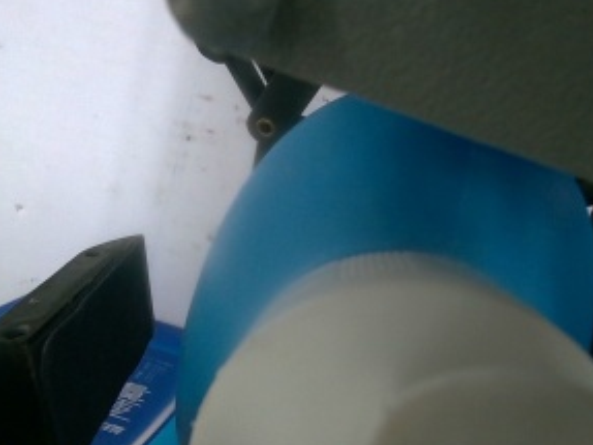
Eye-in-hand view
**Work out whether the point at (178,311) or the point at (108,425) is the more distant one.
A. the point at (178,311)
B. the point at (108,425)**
A

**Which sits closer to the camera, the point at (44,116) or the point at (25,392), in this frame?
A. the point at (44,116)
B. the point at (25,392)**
B

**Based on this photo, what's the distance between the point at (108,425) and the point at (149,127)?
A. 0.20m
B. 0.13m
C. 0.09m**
A

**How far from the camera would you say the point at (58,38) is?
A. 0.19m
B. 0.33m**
B

